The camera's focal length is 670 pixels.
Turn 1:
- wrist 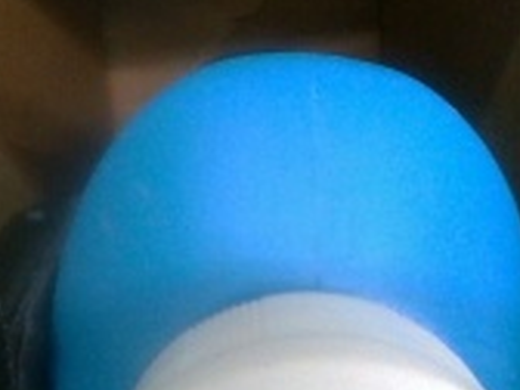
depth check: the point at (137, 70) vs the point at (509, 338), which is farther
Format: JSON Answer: {"answer": "point at (137, 70)"}
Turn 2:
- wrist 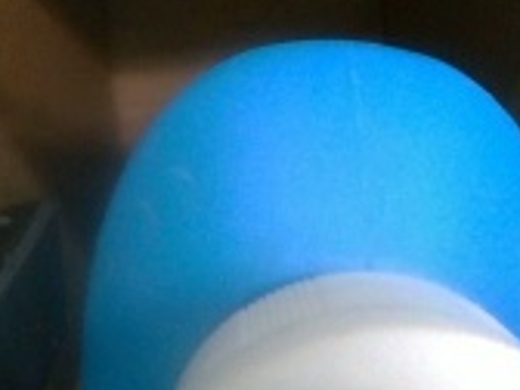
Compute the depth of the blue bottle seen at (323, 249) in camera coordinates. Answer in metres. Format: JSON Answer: {"answer_m": 0.068}
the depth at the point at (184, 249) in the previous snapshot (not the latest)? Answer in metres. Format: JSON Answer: {"answer_m": 0.069}
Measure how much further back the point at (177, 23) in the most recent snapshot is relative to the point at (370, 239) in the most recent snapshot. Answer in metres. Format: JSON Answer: {"answer_m": 0.177}
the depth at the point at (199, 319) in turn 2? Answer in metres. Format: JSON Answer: {"answer_m": 0.068}
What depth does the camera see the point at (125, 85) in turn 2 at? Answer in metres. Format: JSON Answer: {"answer_m": 0.250}
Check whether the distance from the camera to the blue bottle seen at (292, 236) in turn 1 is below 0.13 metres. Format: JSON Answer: {"answer": true}
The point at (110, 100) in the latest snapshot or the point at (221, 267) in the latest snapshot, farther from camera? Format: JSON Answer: {"answer": "point at (110, 100) in the latest snapshot"}
